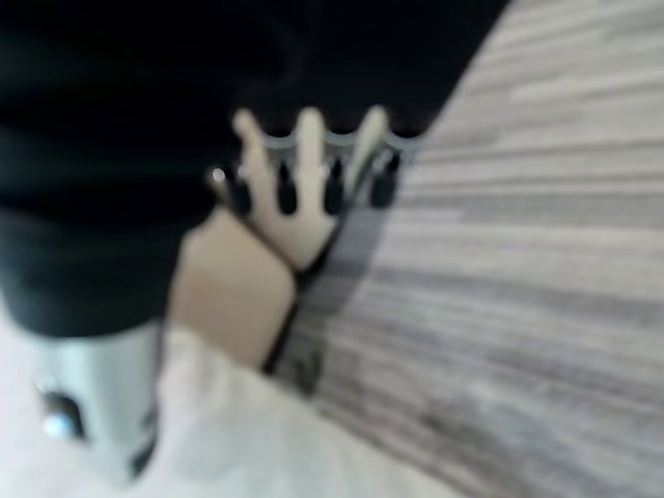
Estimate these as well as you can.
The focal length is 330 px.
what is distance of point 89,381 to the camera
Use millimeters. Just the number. 115
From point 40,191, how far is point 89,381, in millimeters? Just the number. 75
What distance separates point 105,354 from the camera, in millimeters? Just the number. 111
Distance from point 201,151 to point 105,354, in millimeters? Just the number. 85
